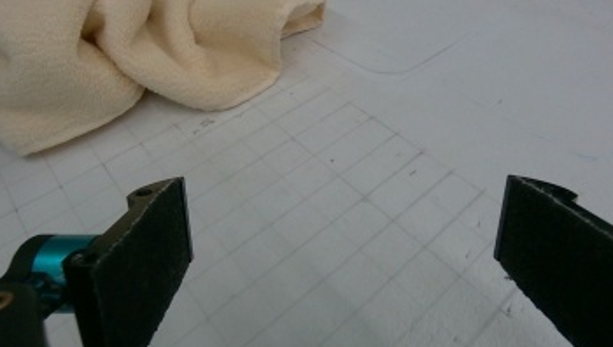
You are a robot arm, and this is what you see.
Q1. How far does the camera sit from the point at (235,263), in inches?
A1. Roughly 6.8 inches from the viewpoint.

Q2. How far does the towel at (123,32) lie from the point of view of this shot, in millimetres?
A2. 225 millimetres from the camera.

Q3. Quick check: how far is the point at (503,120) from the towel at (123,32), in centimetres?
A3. I'd say 23.4 centimetres.

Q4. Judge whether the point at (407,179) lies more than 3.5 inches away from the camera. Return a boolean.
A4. True

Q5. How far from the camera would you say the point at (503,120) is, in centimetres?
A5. Depth: 23.3 centimetres.

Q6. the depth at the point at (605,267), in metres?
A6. 0.069 metres from the camera.

